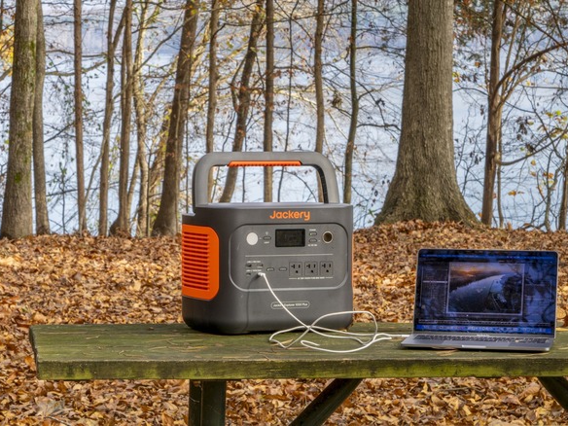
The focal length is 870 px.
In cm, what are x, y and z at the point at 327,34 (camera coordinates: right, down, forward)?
(100, -412, 2020)

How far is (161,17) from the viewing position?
2113 centimetres

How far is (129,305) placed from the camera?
853 centimetres

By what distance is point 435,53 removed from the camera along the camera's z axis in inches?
572

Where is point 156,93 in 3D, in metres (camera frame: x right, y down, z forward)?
(-3.18, -2.96, 21.66)

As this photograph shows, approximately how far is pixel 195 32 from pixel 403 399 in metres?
14.8

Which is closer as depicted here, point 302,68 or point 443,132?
point 443,132

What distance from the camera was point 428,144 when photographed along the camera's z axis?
48.0 feet

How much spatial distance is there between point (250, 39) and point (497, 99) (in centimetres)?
558

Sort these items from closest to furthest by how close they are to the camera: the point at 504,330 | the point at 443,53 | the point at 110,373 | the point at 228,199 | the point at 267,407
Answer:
the point at 110,373 < the point at 504,330 < the point at 267,407 < the point at 443,53 < the point at 228,199

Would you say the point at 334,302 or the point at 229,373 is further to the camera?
the point at 334,302

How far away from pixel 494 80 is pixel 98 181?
11.0m

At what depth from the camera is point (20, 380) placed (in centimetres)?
578

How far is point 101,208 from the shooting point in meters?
17.2

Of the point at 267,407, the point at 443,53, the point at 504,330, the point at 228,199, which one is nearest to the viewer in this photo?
the point at 504,330

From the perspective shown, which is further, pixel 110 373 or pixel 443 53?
pixel 443 53

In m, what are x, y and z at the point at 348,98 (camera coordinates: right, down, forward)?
(1.51, -2.67, 20.46)

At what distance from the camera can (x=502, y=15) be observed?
17753mm

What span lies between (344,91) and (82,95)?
6.09 meters

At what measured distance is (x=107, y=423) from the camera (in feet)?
16.7

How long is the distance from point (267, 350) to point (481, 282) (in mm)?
811

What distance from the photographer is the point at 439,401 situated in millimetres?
5542

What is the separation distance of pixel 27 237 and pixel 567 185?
10.9 metres
